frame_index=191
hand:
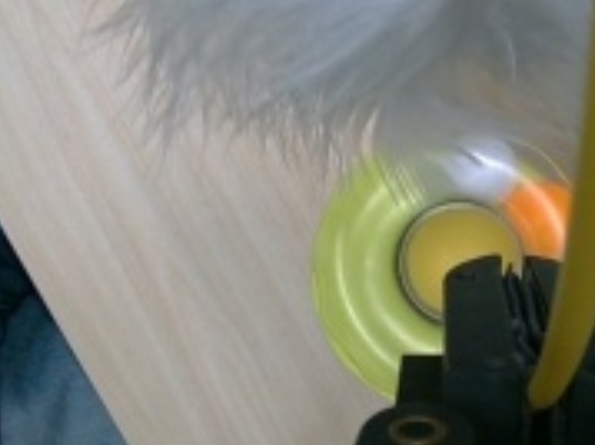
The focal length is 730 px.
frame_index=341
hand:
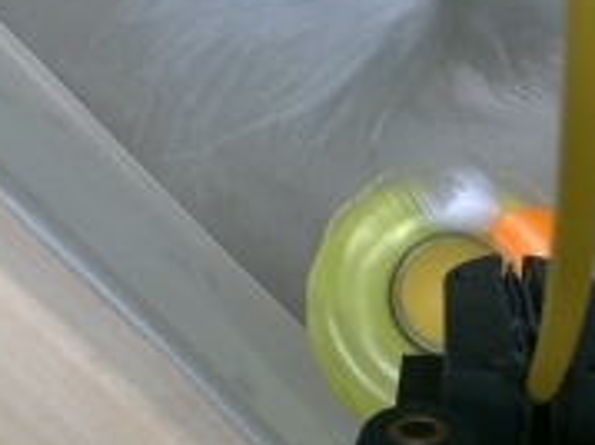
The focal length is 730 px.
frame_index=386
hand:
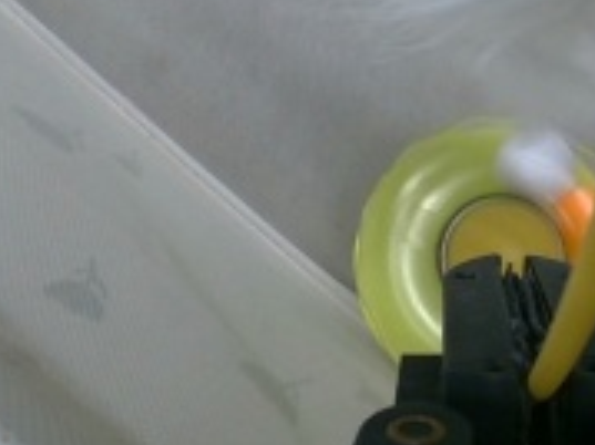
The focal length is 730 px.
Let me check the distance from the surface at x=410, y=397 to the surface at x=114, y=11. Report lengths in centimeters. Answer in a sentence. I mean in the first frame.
The distance is about 34 cm.

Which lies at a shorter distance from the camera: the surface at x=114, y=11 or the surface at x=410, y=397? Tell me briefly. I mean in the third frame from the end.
Going with the surface at x=410, y=397.

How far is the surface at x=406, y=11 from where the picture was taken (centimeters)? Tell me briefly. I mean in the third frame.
About 26 cm.

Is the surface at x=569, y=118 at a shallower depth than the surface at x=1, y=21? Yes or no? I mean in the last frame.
Yes

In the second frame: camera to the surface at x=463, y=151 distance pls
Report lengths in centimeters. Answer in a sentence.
I'd estimate 36 cm.

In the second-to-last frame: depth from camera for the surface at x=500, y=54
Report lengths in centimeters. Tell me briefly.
Depth: 36 cm.

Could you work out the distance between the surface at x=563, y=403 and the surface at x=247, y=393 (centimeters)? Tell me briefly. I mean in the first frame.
Close to 32 cm.

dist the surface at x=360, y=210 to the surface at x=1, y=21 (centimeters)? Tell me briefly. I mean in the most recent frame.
Roughly 15 cm.

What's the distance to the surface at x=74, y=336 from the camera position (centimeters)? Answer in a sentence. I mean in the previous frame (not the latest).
That's 39 cm.

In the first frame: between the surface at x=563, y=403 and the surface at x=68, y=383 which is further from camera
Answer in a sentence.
It's the surface at x=68, y=383.

